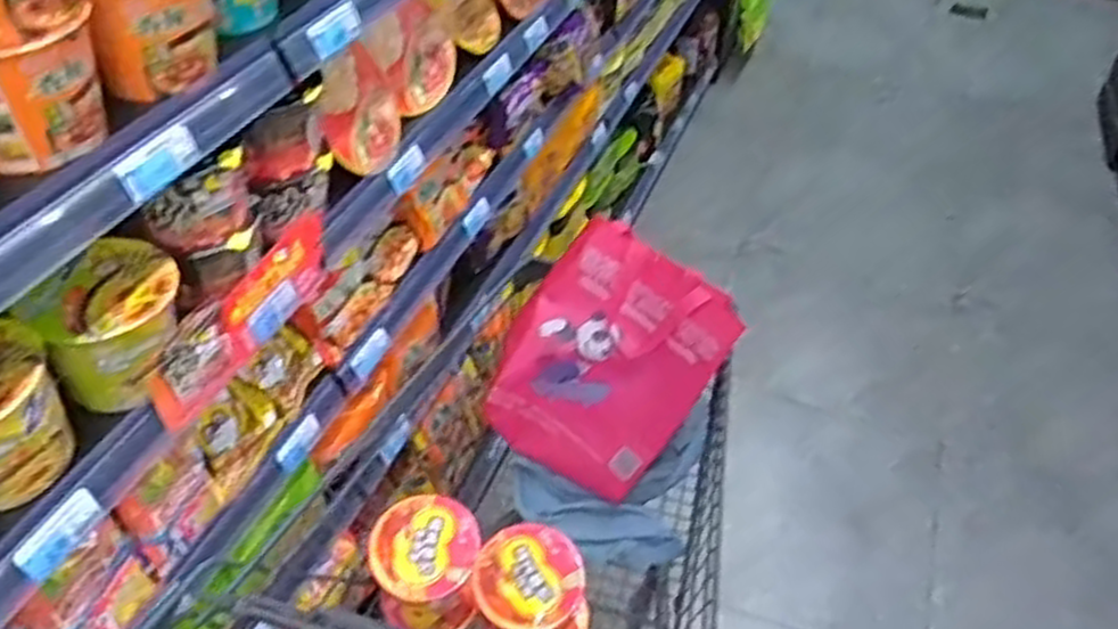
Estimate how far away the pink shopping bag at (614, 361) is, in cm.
129.8
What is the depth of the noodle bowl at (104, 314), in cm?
83.6
